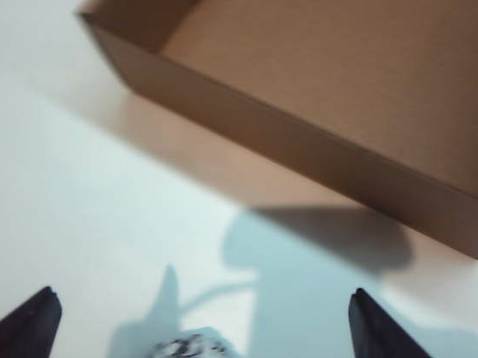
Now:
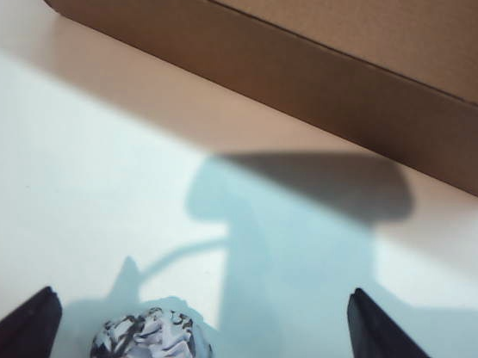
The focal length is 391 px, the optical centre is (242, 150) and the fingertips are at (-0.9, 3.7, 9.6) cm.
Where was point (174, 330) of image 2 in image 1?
[212, 353]
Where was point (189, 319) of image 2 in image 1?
[224, 345]
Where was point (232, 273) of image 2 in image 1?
[260, 310]
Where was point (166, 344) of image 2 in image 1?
out of view
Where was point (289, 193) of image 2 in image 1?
[308, 243]
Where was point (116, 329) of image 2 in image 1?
[166, 349]
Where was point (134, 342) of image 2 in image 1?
out of view
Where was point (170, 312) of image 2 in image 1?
[208, 339]
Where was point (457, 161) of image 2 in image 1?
[443, 224]
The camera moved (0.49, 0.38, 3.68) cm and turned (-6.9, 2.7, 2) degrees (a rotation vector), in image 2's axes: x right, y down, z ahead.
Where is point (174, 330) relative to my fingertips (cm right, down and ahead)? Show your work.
In image 1: (212, 353)
Lens distortion: small
Without the rotation = (212, 353) rotated by (6.9, -2.7, -2) degrees = (201, 298)
Parallax in y = 298 − 330 = -32 px
Pixels from centre = 298 − 150 = 148 px
Depth = (focal length × move down − pixels from centre × move ahead) ÷ parallax = (391 × 0.38 − 148 × 3.68) ÷ (-32) = (148.58 − 544.64) ÷ (-32) = -396.06 ÷ (-32) = 12.4 cm
Right of the camera = (x − centre x) × depth ÷ focal length = (174 − 242) × 12.4 ÷ 391 = -2.2 cm
Down from the camera = (y − centre y) × depth ÷ focal length = (330 − 150) × 12.4 ÷ 391 = 5.7 cm
From the fingertips = (right, down, depth) − fingertips = (-2.2, 5.7, 12.4) − (-0.9, 3.7, 9.6) = (-1.3, 2.0, 2.8) cm
If I closed now, would that point be between the fingertips? no
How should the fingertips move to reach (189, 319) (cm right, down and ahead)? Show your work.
In image 1: (224, 345)
Lens distortion: small
Without the rotation = (224, 345) rotated by (6.9, -2.7, -2) degrees = (213, 291)
Parallax in y = 291 − 319 = -28 px
Pixels from centre = 291 − 150 = 141 px
Depth = (focal length × move down − pixels from centre × move ahead) ÷ parallax = (391 × 0.38 − 141 × 3.68) ÷ (-28) = (148.58 − 518.88) ÷ (-28) = -370.3 ÷ (-28) = 13.2 cm
Right of the camera = (x − centre x) × depth ÷ focal length = (189 − 242) × 13.2 ÷ 391 = -1.8 cm
Down from the camera = (y − centre y) × depth ÷ focal length = (319 − 150) × 13.2 ÷ 391 = 5.7 cm
From the fingertips = (right, down, depth) − fingertips = (-1.8, 5.7, 13.2) − (-0.9, 3.7, 9.6) = (-0.9, 2.0, 3.6) cm
If I closed now, would that point be between the fingertips? no
